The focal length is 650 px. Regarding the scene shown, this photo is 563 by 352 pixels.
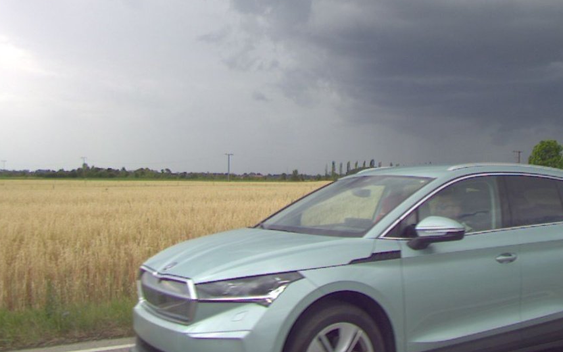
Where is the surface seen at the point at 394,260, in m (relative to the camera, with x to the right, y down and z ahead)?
(0.76, 0.54, 4.29)

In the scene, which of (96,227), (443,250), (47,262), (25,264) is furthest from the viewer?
(96,227)

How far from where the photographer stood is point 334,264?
13.9 ft

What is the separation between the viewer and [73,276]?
8.10m

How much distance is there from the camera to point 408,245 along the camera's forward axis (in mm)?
4376

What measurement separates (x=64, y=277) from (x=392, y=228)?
448cm

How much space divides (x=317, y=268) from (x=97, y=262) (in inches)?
177

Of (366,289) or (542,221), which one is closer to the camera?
(366,289)

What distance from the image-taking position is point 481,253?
4.53m

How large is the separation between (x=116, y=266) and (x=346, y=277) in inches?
178

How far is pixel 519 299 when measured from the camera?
4715 mm

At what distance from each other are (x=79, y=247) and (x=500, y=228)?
5922 mm

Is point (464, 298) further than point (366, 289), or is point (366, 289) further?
point (464, 298)

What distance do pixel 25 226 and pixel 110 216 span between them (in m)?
1.81

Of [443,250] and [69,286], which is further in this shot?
[69,286]

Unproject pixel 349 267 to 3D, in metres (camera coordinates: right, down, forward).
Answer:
(0.45, 0.58, 4.26)

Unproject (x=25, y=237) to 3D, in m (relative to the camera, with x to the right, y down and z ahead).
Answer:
(-3.29, 0.76, 8.46)

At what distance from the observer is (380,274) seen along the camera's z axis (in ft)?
14.4

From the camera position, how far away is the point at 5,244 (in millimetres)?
8374

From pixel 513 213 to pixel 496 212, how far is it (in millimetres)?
759

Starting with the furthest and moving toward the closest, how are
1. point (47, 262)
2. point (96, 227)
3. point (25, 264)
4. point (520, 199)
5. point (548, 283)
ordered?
point (96, 227), point (47, 262), point (25, 264), point (520, 199), point (548, 283)

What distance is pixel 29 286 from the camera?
749cm

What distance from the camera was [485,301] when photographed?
454cm
